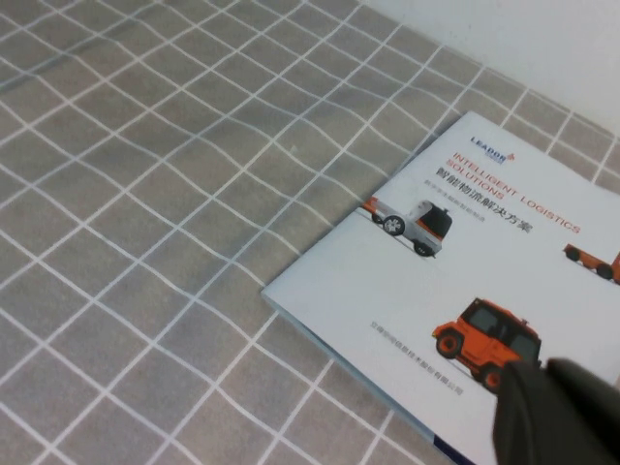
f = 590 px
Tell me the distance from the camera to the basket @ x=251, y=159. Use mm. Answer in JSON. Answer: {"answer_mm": null}
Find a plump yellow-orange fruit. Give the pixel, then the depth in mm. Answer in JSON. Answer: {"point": null, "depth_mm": null}
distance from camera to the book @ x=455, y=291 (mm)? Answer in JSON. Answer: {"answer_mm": 427}
